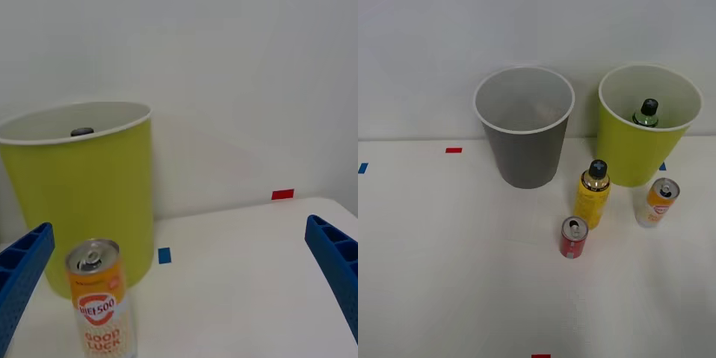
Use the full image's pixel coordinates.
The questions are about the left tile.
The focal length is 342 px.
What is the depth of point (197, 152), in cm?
59.4
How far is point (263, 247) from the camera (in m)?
0.521
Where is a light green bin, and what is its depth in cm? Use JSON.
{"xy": [77, 198], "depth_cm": 38.6}
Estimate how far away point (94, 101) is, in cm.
53.2
